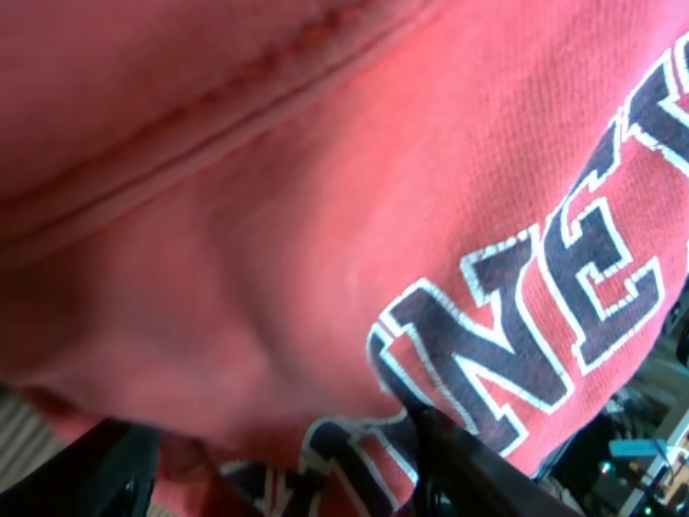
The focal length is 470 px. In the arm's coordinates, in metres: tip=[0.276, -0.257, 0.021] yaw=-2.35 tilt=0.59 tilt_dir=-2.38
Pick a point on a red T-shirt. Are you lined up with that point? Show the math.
Red T-shirt: at (246, 220)
Spot straight below the gripper: (281, 422)
Error right in the picture: about -0.003 m
Error up in the picture: about 0.042 m
Picture right, in the arm's axes = (cos(yaw), sin(yaw)) = (cos(-2.35), sin(-2.35)) = (-0.703, -0.711)
Picture up, in the arm's axes = (-sin(yaw), cos(yaw)) = (0.711, -0.703)
Move = error right * picture right + error up * picture up = -0.003 * (-0.703, -0.711) + 0.042 * (0.711, -0.703) = (0.032, -0.027) m
Goal = tip + move = (0.276, -0.257) + (0.032, -0.027) = (0.308, -0.284) m
Length of the move = sqrt(0.032^2 + (-0.027)^2) = 0.042 m
Lined up (within 0.02 m)? 0.042 >= 0.02, so no
